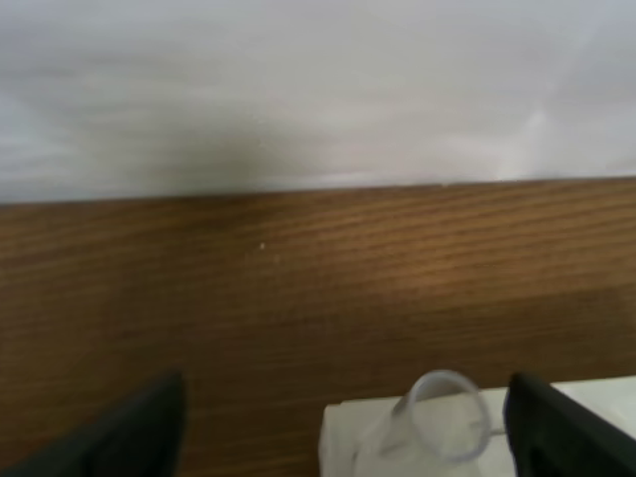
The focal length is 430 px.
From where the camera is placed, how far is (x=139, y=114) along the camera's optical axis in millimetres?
212

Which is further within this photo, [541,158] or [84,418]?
[541,158]

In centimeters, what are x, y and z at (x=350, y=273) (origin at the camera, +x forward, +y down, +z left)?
(23.6, 1.9, -1.8)

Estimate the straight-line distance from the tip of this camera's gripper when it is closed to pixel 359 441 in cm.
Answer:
2.3

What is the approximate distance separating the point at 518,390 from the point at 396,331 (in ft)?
0.43

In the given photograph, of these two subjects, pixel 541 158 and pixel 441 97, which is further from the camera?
pixel 541 158

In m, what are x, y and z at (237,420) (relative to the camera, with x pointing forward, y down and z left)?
(0.197, 0.083, 0.036)

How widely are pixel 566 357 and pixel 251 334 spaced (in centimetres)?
16.2

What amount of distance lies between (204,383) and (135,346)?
40 mm

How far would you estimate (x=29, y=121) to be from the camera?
21.2cm

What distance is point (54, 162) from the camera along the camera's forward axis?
23.7 cm

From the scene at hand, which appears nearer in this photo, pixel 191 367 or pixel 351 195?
pixel 191 367

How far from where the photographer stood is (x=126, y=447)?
0.07 metres

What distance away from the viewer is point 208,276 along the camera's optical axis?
0.23 metres

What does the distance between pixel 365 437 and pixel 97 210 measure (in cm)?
21.3

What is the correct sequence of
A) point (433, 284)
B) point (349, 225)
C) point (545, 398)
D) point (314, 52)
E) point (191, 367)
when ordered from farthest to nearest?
point (349, 225), point (433, 284), point (191, 367), point (314, 52), point (545, 398)

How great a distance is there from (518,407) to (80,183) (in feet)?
0.82

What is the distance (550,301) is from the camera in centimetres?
22.9

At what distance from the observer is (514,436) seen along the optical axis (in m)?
0.09

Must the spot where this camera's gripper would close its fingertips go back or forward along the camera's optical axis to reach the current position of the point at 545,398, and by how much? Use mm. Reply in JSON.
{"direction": "back", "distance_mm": 18}

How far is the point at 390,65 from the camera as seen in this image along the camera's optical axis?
0.19m

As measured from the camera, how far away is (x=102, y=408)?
200mm

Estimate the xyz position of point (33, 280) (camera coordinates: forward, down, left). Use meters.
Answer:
(0.233, 0.022, 0.149)

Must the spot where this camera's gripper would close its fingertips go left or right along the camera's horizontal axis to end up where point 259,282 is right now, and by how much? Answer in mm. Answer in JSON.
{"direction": "left", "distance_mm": 37}

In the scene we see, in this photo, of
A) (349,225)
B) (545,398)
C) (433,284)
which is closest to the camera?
(545,398)

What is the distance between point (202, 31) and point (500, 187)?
195 mm

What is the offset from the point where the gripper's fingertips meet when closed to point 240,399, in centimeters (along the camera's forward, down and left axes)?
(10.5, 3.9, 4.2)
